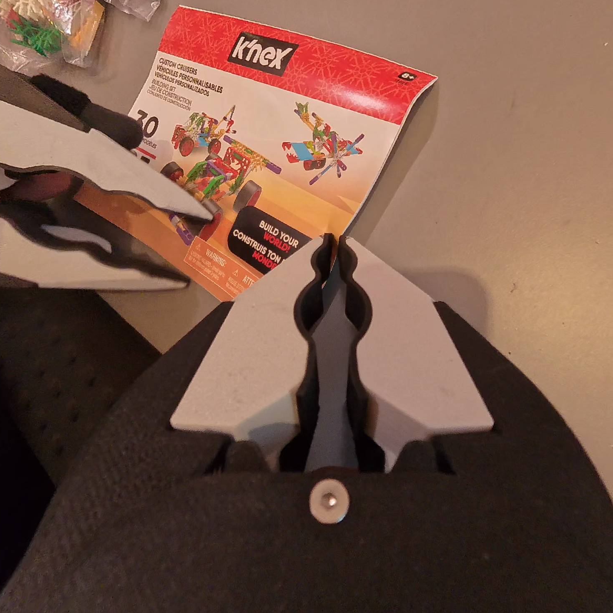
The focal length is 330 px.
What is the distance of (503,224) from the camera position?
0.121 m

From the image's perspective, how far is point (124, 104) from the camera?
0.762 ft

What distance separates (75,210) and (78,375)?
0.122 meters

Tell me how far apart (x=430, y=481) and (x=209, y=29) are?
0.823 feet

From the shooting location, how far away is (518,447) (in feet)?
0.199

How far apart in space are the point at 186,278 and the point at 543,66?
0.641 ft

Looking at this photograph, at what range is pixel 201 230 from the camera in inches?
7.62

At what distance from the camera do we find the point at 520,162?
0.117m

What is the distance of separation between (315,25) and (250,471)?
7.88 inches

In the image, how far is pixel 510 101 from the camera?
0.118 metres

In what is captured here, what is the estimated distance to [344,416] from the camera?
0.505ft

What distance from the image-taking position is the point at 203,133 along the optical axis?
194 mm

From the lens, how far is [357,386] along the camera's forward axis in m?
0.074

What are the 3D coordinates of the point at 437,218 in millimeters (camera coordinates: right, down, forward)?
(55, -38, 133)

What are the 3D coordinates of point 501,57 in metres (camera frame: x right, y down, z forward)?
(0.079, -0.101, 0.119)

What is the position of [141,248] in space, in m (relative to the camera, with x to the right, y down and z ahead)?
(-0.105, -0.039, 0.221)

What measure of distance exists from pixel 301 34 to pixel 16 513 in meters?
0.312

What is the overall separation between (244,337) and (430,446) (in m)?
0.048
